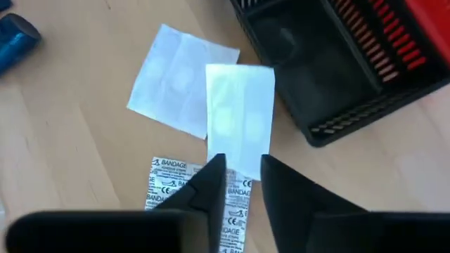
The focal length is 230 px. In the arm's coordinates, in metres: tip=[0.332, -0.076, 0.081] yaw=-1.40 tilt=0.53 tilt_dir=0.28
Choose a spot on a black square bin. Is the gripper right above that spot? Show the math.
Black square bin: pixel (317, 63)
Going straight down, the gripper lands at: (242, 164)
Error right in the image ≈ 0.071 m
Error up in the image ≈ 0.092 m
Image right, in the arm's axes = (cos(yaw), sin(yaw)) = (cos(-1.40), sin(-1.40)) = (0.170, -0.985)
Image up, in the arm's axes = (-sin(yaw), cos(yaw)) = (0.985, 0.170)
Move = error right × image right + error up × image up = 0.071 × (0.170, -0.985) + 0.092 × (0.985, 0.170) = (0.103, -0.054) m
Goal = tip + move = (0.332, -0.076) + (0.103, -0.054) = (0.435, -0.130) m
Length of the move = √(0.103² + (-0.054)²) = 0.116 m
Lined up (within 0.02 m)? 0.116 ≥ 0.02, so no
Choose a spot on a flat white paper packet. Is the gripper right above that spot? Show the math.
Flat white paper packet: pixel (239, 115)
Going straight down, the gripper lands at: (242, 164)
Error right in the image ≈ -0.003 m
Error up in the image ≈ 0.036 m
Image right, in the arm's axes = (cos(yaw), sin(yaw)) = (cos(-1.40), sin(-1.40)) = (0.170, -0.985)
Image up, in the arm's axes = (-sin(yaw), cos(yaw)) = (0.985, 0.170)
Move = error right × image right + error up × image up = -0.003 × (0.170, -0.985) + 0.036 × (0.985, 0.170) = (0.035, 0.009) m
Goal = tip + move = (0.332, -0.076) + (0.035, 0.009) = (0.367, -0.067) m
Length of the move = √(0.035² + 0.009²) = 0.036 m
Lined up (within 0.02 m)? 0.036 ≥ 0.02, so no
